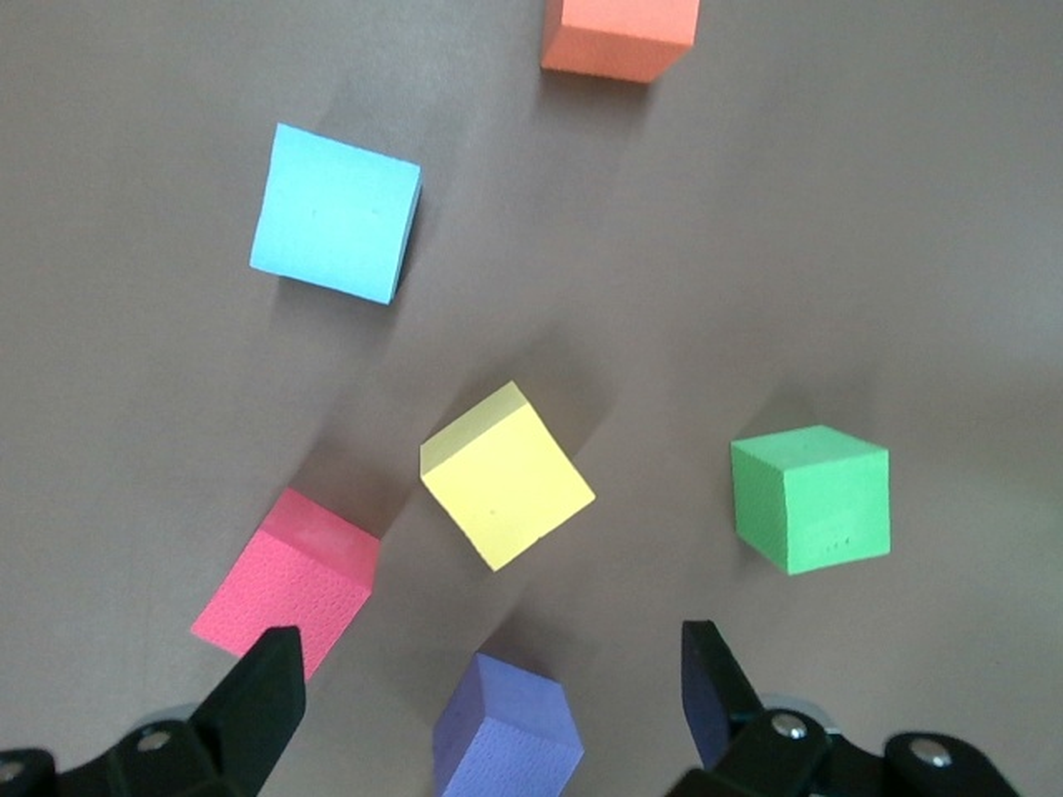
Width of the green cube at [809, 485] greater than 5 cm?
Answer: Yes.
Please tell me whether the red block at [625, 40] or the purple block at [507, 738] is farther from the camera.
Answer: The purple block.
